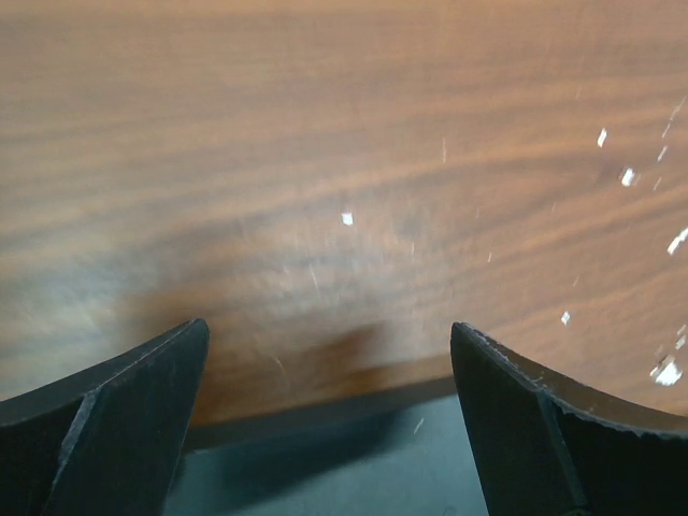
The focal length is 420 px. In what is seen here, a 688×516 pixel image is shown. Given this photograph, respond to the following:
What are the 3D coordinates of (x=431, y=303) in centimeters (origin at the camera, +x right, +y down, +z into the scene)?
(3.6, 1.9, 18.6)

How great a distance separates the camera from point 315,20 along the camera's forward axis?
0.576 ft

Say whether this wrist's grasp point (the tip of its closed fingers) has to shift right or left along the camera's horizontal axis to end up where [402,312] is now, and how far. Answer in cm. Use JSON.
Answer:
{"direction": "right", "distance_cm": 3.1}

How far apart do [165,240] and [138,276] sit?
0.016 meters

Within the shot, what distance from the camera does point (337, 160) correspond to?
0.176 m

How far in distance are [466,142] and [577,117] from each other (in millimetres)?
70

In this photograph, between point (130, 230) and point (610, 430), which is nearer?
point (610, 430)

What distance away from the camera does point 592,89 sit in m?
0.219

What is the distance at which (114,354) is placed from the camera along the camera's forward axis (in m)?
0.148

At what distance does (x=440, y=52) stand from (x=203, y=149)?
11.6cm

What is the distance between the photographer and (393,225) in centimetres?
18.2

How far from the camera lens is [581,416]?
70 millimetres

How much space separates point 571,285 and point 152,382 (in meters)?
0.193

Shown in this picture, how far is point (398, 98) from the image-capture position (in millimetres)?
185

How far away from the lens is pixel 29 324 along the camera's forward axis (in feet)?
0.462

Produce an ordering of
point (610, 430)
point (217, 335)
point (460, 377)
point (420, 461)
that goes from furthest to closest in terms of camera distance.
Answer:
point (420, 461) → point (217, 335) → point (460, 377) → point (610, 430)

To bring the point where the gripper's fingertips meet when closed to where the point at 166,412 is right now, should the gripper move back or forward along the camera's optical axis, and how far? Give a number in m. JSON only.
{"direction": "back", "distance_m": 0.035}

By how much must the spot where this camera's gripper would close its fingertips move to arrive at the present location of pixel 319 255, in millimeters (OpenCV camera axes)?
(-5, -27, 24)

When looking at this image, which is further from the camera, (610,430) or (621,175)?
(621,175)

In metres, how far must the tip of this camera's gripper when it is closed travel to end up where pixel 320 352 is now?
0.026

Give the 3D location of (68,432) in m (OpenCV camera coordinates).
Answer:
(-0.051, 0.031, 0.074)

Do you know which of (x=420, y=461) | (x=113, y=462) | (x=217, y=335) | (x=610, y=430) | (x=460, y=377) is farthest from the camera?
(x=420, y=461)

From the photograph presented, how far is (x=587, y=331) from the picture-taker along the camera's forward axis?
8.34 inches

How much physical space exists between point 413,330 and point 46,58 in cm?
17.2

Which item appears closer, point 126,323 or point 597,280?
point 126,323

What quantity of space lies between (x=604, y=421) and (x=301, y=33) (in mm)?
173

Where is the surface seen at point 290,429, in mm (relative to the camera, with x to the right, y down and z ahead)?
(-24, 66, 164)
